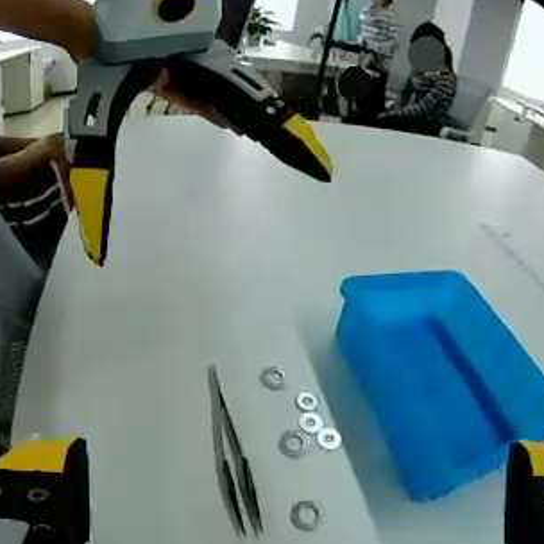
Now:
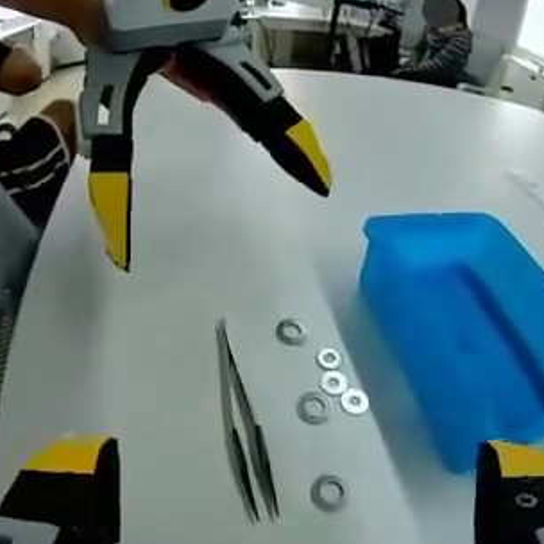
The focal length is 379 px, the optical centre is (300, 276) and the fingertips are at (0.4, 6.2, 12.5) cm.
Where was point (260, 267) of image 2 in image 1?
[246, 318]
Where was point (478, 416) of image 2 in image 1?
[439, 451]
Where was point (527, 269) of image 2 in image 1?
[490, 324]
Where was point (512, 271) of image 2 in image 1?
[477, 325]
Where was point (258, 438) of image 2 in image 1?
[245, 468]
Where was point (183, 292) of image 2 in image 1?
[176, 338]
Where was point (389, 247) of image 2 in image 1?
[363, 305]
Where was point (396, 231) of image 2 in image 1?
[370, 290]
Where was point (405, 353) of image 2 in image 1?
[375, 398]
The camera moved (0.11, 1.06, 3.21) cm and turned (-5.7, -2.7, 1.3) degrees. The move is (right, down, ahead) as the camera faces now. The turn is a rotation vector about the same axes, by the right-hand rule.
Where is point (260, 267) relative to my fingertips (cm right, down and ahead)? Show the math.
In image 1: (246, 318)
Lens distortion: small
Corrected for the turn = (246, 318) rotated by (5.7, 2.7, -1.3) degrees = (265, 281)
Disparity in y = 281 - 267 = 14 px
Pixels from centre = 281 - 276 = 5 px
Depth = (focal length * move down - pixels from centre * move ahead) / disparity = (379 * 1.06 - 5 * 3.21) / 14 = (401.74 - 16.05) / 14 = 385.69 / 14 = 27.5 cm
Right of the camera = (x - centre x) * depth / focal length = (260 - 300) * 27.5 / 379 = -2.9 cm
Down from the camera = (y - centre y) * depth / focal length = (267 - 276) * 27.5 / 379 = -0.7 cm
From the fingertips = (right, down, depth) - fingertips = (-2.9, -0.7, 27.5) - (0.4, 6.2, 12.5) = (-3.3, -6.9, 15.0) cm
Between the fingers? no
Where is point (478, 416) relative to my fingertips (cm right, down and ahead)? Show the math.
In image 1: (439, 451)
Lens distortion: too large to triangulate
Estimated depth ~ 15.4 cm
Right of the camera ~ 8.3 cm
Down from the camera ~ 6.5 cm
From the fingertips = (right, down, depth) - fingertips = (8.3, 6.5, 15.4) - (0.4, 6.2, 12.5) = (7.9, 0.3, 2.9) cm
Between the fingers? no
